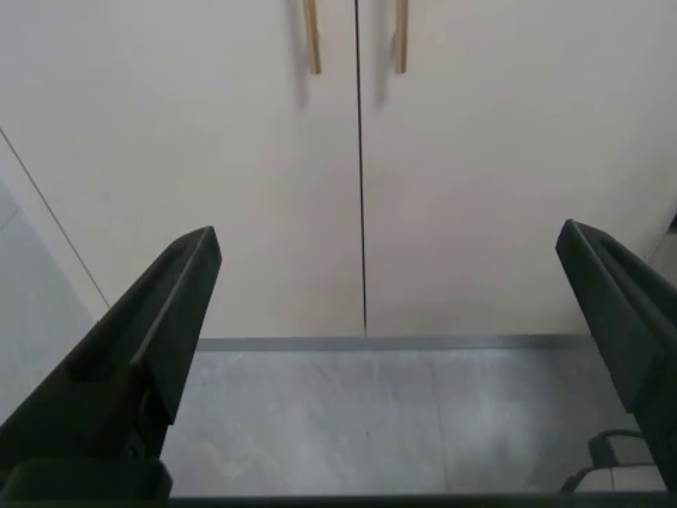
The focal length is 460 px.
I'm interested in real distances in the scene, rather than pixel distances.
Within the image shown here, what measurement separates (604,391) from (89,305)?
0.874 meters

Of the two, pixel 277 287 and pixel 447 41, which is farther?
pixel 277 287

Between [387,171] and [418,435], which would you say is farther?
[418,435]

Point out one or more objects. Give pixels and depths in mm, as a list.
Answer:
- pale cabinet doors (473, 168): 528 mm

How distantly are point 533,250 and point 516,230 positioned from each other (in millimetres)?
48

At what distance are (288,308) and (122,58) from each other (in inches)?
16.00

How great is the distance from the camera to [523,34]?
1.384 ft

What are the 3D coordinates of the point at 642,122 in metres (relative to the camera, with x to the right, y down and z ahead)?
(0.330, -0.143, 0.480)

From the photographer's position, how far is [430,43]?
43.1cm

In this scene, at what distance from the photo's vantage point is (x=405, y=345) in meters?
0.873

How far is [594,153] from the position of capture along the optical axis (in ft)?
1.666

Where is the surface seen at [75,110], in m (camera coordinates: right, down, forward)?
(-0.279, -0.152, 0.495)

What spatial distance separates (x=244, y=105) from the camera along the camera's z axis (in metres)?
0.484

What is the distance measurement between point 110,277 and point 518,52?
606 millimetres

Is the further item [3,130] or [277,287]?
[277,287]

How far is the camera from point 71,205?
0.585 metres

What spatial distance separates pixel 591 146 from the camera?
502 millimetres

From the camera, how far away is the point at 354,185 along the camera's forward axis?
55.2 centimetres
